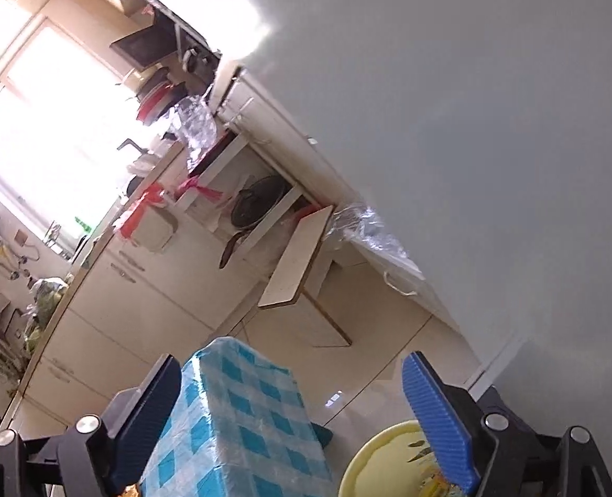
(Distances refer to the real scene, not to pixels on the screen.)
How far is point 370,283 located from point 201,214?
0.65 metres

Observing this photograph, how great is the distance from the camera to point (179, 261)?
133.6 centimetres

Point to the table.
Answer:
(240, 448)

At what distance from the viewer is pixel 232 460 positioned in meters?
0.36

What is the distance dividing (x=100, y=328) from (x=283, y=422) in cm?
115.7

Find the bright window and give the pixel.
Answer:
(55, 142)

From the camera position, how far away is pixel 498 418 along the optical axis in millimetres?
67

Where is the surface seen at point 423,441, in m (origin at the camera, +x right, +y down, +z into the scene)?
(0.190, 0.300, 0.417)

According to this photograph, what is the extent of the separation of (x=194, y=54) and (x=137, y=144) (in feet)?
2.25

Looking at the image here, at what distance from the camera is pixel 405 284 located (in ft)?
2.23

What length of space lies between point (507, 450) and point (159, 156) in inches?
67.41

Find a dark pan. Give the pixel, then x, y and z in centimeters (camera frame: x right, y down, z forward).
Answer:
[258, 198], at (-18.2, -19.2, 121.8)

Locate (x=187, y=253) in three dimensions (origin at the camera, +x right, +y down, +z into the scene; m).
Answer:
(-0.515, 0.015, 1.338)

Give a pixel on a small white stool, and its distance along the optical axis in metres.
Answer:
(296, 263), 0.946 metres

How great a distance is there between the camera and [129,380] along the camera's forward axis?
1.39m

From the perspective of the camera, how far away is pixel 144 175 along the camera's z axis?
1313 millimetres

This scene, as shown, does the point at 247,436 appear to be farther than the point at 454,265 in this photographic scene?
Yes

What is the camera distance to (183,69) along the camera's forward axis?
1448mm

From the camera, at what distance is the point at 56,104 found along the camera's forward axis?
1.40 meters

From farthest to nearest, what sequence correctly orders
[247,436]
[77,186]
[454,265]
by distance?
[77,186]
[247,436]
[454,265]

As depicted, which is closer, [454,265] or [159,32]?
[454,265]
